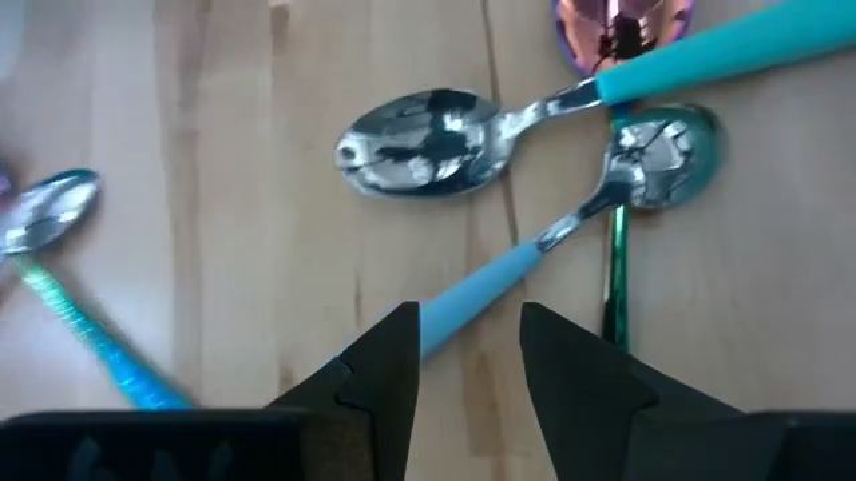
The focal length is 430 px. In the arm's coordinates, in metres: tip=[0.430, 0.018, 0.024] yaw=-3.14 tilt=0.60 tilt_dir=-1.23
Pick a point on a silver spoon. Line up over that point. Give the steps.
Silver spoon: pixel (656, 139)
Going straight down, the gripper lands at: (484, 323)
Error right in the picture ≈ 0.054 m
Error up in the picture ≈ 0.054 m
Picture right, in the arm's axes = (cos(yaw), sin(yaw)) = (cos(-3.14), sin(-3.14)) = (-1.000, -0.002)
Picture up, in the arm's axes = (-sin(yaw), cos(yaw)) = (0.002, -1.000)
Move = error right × picture right + error up × picture up = 0.054 × (-1.000, -0.002) + 0.054 × (0.002, -1.000) = (-0.054, -0.054) m
Target = tip + move = (0.430, 0.018) + (-0.054, -0.054) = (0.376, -0.036) m
Distance to move = √((-0.054)² + (-0.054)²) = 0.076 m
Lined up already (within 0.02 m)? 0.076 ≥ 0.02, so no
